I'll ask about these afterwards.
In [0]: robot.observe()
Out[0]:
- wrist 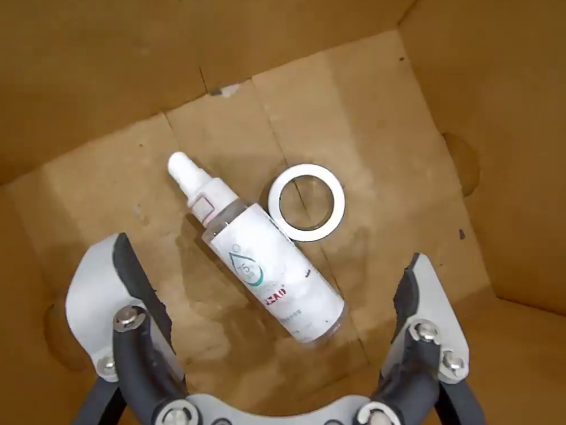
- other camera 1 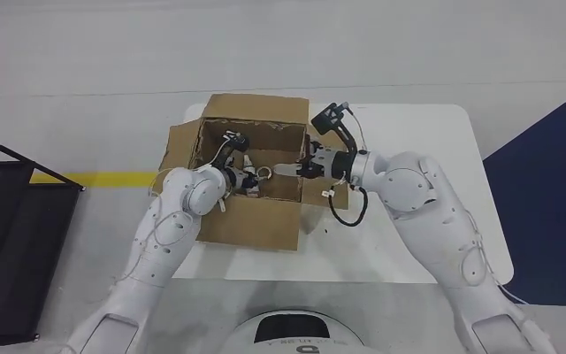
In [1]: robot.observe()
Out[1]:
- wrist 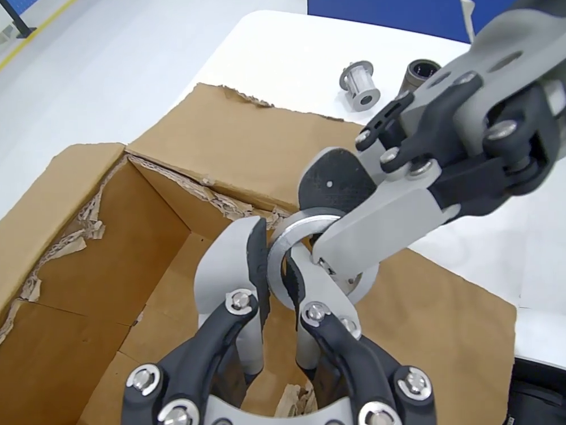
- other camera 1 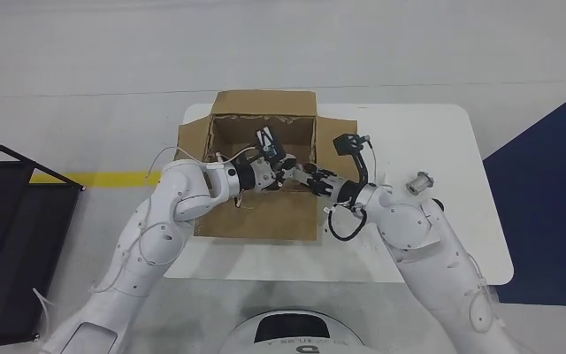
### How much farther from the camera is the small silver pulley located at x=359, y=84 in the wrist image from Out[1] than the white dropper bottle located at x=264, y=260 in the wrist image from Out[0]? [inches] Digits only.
10.6

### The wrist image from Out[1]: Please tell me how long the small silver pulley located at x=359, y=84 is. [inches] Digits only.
3.0

